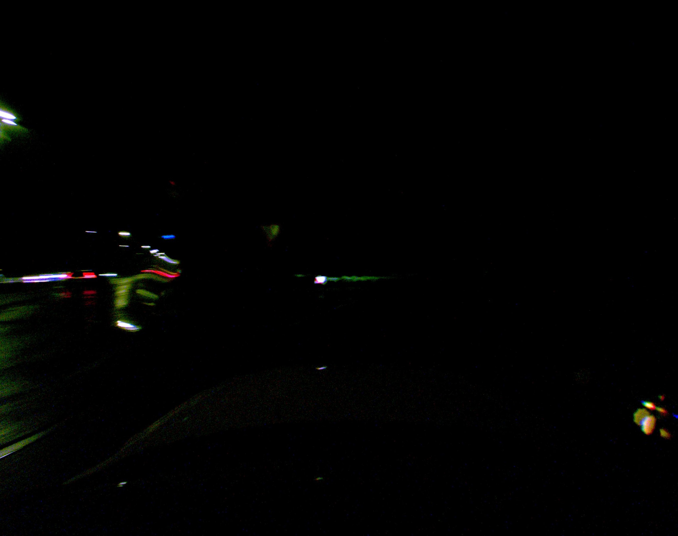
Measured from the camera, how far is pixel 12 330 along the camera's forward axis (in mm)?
6515

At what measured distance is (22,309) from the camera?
979 centimetres

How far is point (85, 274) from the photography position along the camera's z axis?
20619mm

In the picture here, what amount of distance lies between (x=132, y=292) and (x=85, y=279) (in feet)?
72.9

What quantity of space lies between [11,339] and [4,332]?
133 cm

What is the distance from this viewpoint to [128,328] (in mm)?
6436

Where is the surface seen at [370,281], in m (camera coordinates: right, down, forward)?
(2.21, 1.23, 20.70)

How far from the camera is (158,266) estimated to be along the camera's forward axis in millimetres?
39172

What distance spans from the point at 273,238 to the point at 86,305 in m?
9.19

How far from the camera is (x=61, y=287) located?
19.7 metres

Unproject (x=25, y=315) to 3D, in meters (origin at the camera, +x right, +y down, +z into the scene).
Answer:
(-10.70, 1.62, 8.52)

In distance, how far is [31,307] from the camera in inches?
400

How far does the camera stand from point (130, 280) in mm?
5512

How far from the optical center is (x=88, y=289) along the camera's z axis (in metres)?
20.5

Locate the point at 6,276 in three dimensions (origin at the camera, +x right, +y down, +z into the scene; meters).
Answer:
(-28.62, 0.86, 21.54)
